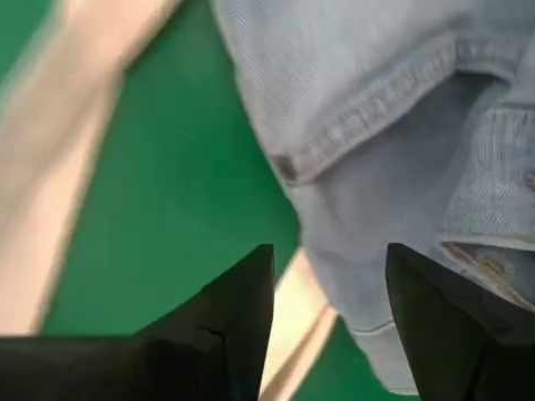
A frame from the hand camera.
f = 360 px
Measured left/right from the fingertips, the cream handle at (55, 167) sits 11.2 cm left.
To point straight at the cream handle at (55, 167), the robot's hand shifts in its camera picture up.
